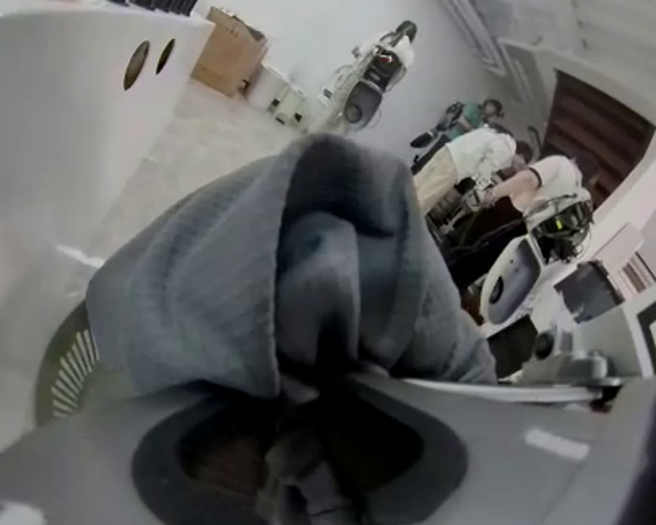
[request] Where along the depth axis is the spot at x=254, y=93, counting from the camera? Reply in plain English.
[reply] I'd say 210 centimetres.
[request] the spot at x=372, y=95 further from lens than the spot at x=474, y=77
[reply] No
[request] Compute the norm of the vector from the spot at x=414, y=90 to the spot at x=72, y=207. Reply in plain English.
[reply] That's roughly 386 centimetres.
